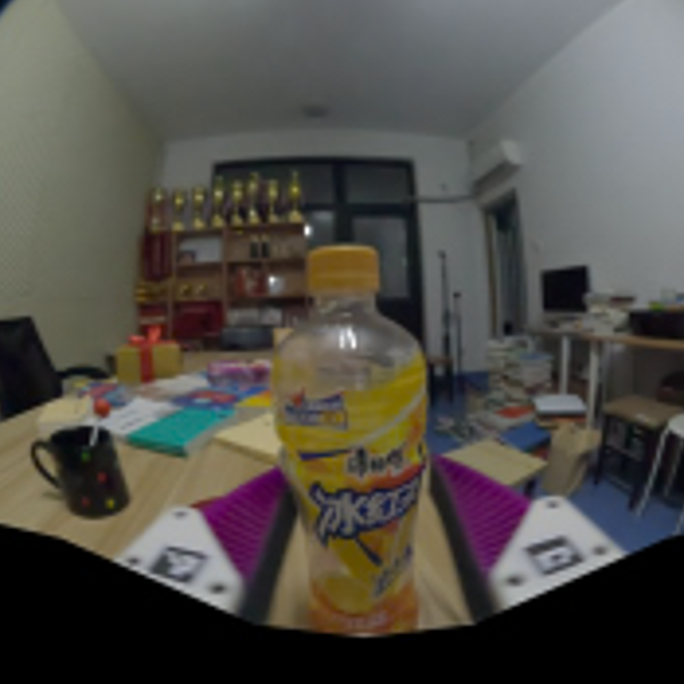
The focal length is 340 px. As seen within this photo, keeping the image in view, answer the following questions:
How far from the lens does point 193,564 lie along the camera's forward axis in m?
0.08

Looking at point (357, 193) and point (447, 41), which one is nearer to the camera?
point (447, 41)

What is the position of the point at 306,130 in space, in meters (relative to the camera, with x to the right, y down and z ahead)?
(-0.457, -2.497, 3.505)

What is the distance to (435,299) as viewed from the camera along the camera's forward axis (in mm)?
3920

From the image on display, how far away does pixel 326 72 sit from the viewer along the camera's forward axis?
7.828ft

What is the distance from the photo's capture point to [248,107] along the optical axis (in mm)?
2858

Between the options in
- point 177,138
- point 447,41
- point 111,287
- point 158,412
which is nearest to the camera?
point 158,412

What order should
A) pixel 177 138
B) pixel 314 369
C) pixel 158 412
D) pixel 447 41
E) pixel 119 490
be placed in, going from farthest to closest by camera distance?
pixel 177 138 → pixel 447 41 → pixel 158 412 → pixel 119 490 → pixel 314 369

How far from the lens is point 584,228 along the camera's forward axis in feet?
6.68

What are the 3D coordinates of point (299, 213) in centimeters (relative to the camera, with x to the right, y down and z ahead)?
(-46.4, -134.4, 339.7)

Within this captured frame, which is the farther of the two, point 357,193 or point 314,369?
point 357,193

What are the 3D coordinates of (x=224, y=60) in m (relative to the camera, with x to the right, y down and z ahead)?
(-1.055, -2.352, 2.002)

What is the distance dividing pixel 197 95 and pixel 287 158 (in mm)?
1359

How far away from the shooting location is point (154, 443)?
0.46 metres

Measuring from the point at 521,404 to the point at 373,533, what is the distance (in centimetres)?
230.1

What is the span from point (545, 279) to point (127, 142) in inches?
167.06

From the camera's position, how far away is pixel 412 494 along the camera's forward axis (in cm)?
12.5

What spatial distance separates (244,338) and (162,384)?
63.09 inches

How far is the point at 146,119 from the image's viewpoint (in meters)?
2.60

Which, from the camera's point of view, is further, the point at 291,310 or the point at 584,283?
the point at 291,310

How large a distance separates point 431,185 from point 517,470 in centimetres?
374.6

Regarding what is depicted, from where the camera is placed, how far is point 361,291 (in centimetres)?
12.6

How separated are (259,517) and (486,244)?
173.13 inches
